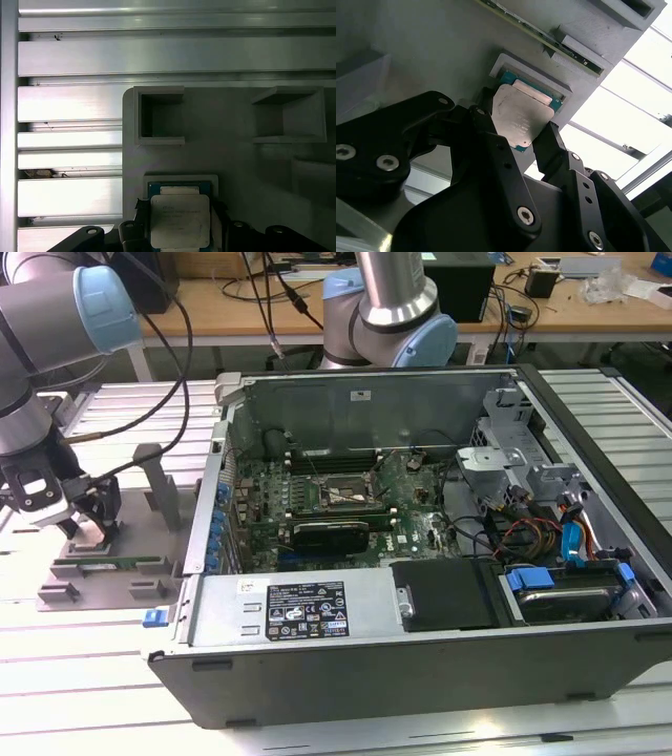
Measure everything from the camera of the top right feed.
range to the cpu @ 521,116 ... 6 in
depth diff pixel 518,142 - pixel 548,198 ... 3 in
farther from viewpoint pixel 555,157 vs pixel 588,207 ... pixel 555,157
measured depth of pixel 592,19 ... 5 in
the cpu @ 521,116 distance from pixel 548,198 ... 3 in
measured distance pixel 518,142 to pixel 548,22 ... 3 in
sensor-to-pixel 548,22 distance ... 5 in
